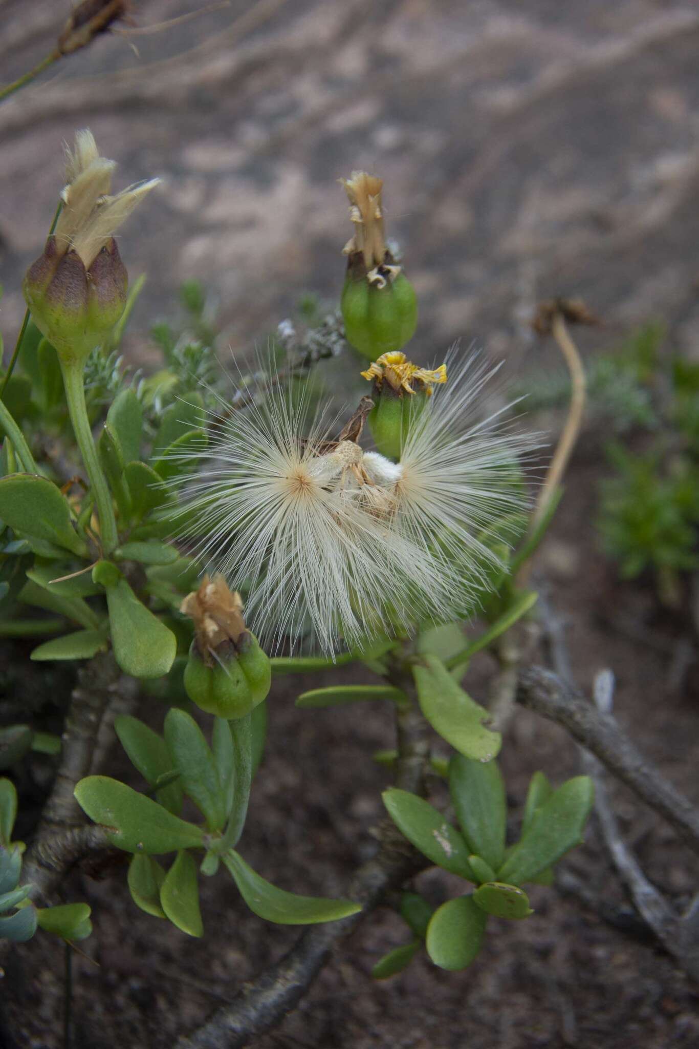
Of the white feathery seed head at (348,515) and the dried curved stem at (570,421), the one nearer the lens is the white feathery seed head.
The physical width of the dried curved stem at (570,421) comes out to 0.1 in.
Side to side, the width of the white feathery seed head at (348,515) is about 2.0 in.
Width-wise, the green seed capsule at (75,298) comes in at 0.5 in.
